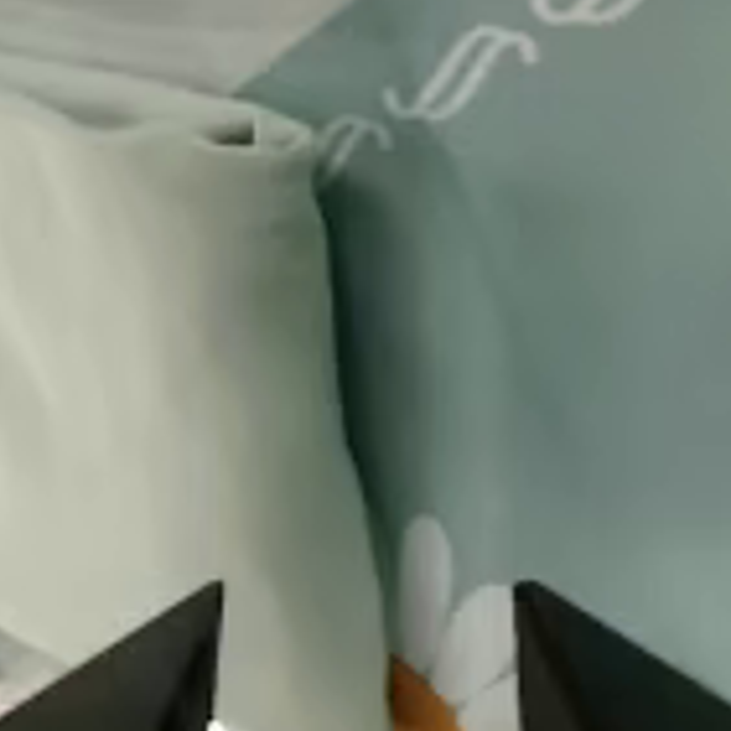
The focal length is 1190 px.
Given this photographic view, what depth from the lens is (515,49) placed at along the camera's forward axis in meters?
0.175

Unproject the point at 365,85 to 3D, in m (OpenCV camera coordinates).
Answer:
(0.000, -0.047, 0.200)

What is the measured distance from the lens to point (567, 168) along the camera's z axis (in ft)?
0.577

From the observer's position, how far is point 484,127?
185mm

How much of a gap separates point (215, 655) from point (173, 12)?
0.122 m

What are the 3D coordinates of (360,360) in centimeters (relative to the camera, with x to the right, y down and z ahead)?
(-0.1, -0.1, 22.7)

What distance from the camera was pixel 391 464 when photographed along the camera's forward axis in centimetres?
23.1

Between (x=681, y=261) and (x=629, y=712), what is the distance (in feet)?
0.206

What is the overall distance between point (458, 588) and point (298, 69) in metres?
0.101

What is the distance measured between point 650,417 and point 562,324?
0.020 metres

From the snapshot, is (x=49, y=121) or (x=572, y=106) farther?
(x=49, y=121)

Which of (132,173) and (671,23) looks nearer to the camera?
(671,23)

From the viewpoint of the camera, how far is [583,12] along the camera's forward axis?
0.538ft

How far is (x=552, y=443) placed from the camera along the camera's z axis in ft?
0.652

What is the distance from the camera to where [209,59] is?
0.744 ft

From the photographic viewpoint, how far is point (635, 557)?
19.3 centimetres

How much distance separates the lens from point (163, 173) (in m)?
0.211

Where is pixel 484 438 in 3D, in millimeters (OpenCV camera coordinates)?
(21, 13, 209)

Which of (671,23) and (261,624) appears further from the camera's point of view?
(261,624)

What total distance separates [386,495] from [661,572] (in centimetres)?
6.2

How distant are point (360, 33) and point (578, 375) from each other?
0.067 m
